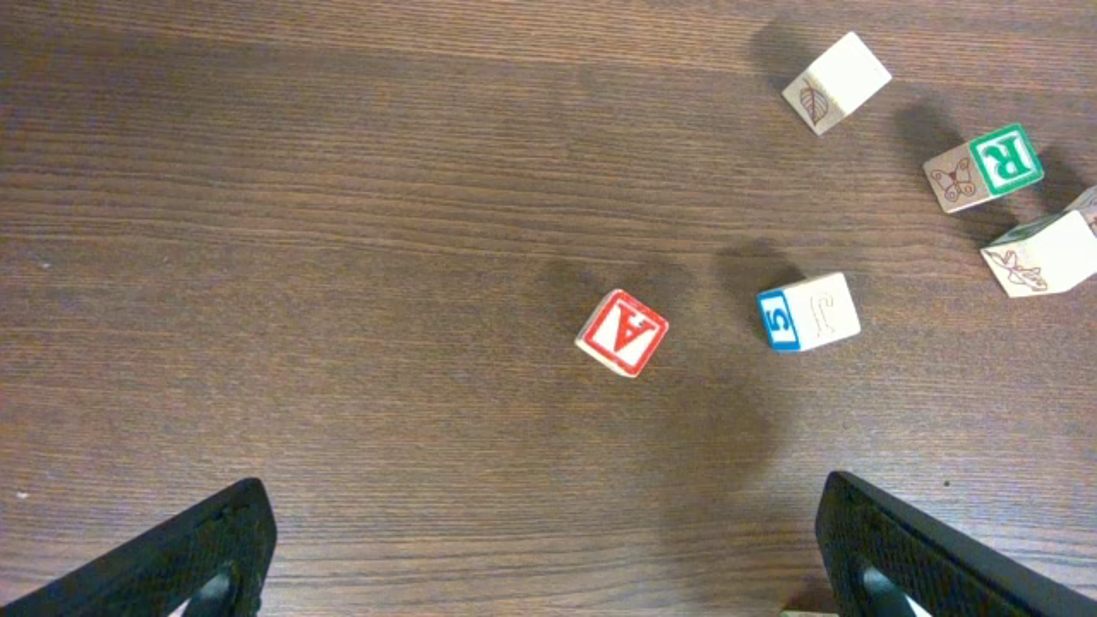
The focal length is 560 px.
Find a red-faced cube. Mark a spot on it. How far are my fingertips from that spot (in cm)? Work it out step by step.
Where the fingertips would meet: at (544, 507), depth ≈ 9.5 cm
Red-faced cube: at (623, 333), depth ≈ 25.0 cm
Forward = object depth - fingertip depth = 25.0 - 9.5 = 15.5 cm
Right of the fingertips ≈ 3.4 cm
Down from the fingertips ≈ -2.3 cm
Straight-line distance = √(forward² + right² + down²) = √(15.5² + 3.4² + (-2.3)²) = 16.0 cm
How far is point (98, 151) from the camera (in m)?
0.274
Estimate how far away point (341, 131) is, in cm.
28.2
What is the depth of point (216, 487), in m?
0.263
